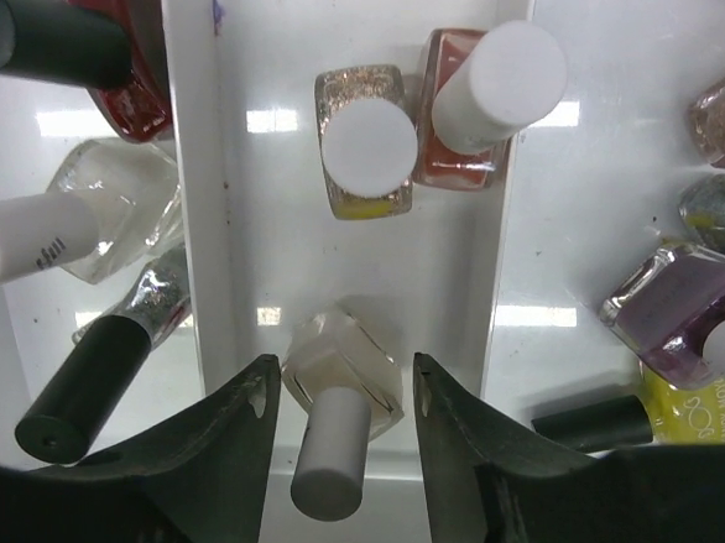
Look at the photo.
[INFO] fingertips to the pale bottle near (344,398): 2.2 cm
